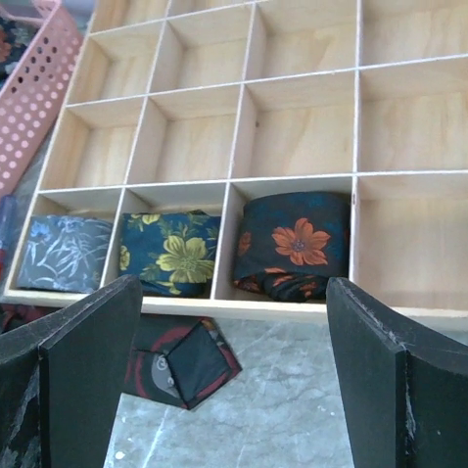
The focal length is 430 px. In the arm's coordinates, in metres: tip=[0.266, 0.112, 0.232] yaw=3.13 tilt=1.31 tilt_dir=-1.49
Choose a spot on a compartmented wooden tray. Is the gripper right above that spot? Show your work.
Compartmented wooden tray: pixel (243, 100)
Where the gripper would land: (332, 364)
Error right in the image ≈ -0.059 m
Error up in the image ≈ 0.242 m
Image right, in the arm's axes = (cos(yaw), sin(yaw)) = (cos(3.13), sin(3.13)) = (-1.000, 0.012)
Image up, in the arm's axes = (-sin(yaw), cos(yaw)) = (-0.012, -1.000)
Move = error right × image right + error up × image up = -0.059 × (-1.000, 0.012) + 0.242 × (-0.012, -1.000) = (0.056, -0.243) m
Target = tip + move = (0.266, 0.112) + (0.056, -0.243) = (0.322, -0.131) m
Length of the move = √(0.056² + (-0.243)²) = 0.249 m
Lined up (within 0.02 m)? 0.249 ≥ 0.02, so no
